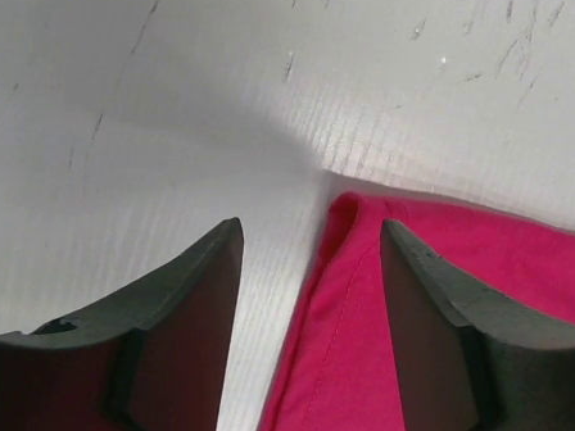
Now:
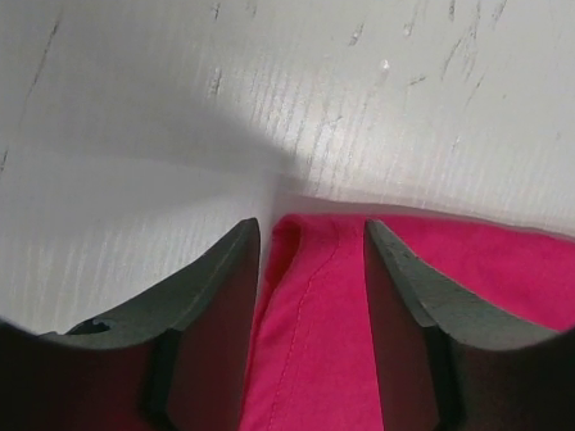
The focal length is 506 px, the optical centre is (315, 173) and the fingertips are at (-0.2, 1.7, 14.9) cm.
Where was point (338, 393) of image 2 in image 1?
[379, 376]
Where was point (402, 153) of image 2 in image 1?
[454, 145]
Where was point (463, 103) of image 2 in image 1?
[516, 102]
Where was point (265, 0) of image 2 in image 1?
out of view
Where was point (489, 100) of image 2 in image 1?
[541, 101]
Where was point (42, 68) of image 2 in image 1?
[139, 42]
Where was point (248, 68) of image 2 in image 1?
[318, 54]
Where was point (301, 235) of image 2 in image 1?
[357, 211]
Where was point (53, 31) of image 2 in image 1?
[152, 9]
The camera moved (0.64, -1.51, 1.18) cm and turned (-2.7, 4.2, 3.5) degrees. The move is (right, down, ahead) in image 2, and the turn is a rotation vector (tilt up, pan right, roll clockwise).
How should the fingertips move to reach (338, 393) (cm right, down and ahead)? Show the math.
Match in image 1: (379, 376)
Lens distortion: small
With the camera's turn undone = (379, 376) rotated by (2.7, -4.2, -3.5) degrees = (352, 344)
Parallax in y = 344 − 393 = -49 px
Pixels from centre = 344 − 173 = 171 px
Depth = (focal length × move down − pixels from centre × move ahead) ÷ parallax = (506 × (-1.51) − 171 × 1.18) ÷ (-49) = (-764.06 − 201.78) ÷ (-49) = -965.84 ÷ (-49) = 19.7 cm
Right of the camera = (x − centre x) × depth ÷ focal length = (338 − 315) × 19.7 ÷ 506 = 0.9 cm
Down from the camera = (y − centre y) × depth ÷ focal length = (393 − 173) × 19.7 ÷ 506 = 8.6 cm
Offset = (right, down, depth) − fingertips = (0.9, 8.6, 19.7) − (-0.2, 1.7, 14.9) = (1.1, 6.9, 4.8) cm
Between the fingers? no
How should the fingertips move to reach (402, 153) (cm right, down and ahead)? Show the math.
Match in image 1: (454, 145)
Lens distortion: small
With the camera's turn undone = (454, 145) rotated by (2.7, -4.2, -3.5) degrees = (413, 114)
Parallax in y = 114 − 153 = -39 px
Pixels from centre = 114 − 173 = -59 px
Depth = (focal length × move down − pixels from centre × move ahead) ÷ parallax = (506 × (-1.51) − (-59) × 1.18) ÷ (-39) = (-764.06 − (-69.62)) ÷ (-39) = -694.44 ÷ (-39) = 17.8 cm
Right of the camera = (x − centre x) × depth ÷ focal length = (402 − 315) × 17.8 ÷ 506 = 3.1 cm
Down from the camera = (y − centre y) × depth ÷ focal length = (153 − 173) × 17.8 ÷ 506 = -0.7 cm
Offset = (right, down, depth) − fingertips = (3.1, -0.7, 17.8) − (-0.2, 1.7, 14.9) = (3.3, -2.4, 2.9) cm
Between the fingers? no
